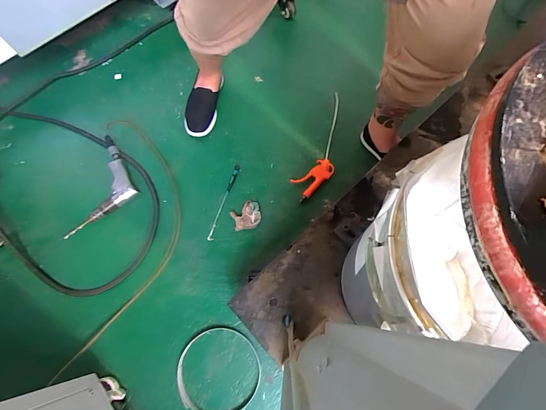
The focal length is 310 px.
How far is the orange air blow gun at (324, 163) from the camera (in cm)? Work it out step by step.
Opposite edges: (338, 93), (292, 182)
Physical size ≈ 31.5 cm
Size in the image = √((338 - 292)² + (182 - 93)²) = 100 px
Distance = focal length × physical size / size in the image = 310 × 31.5 / 100 = 97.7 cm
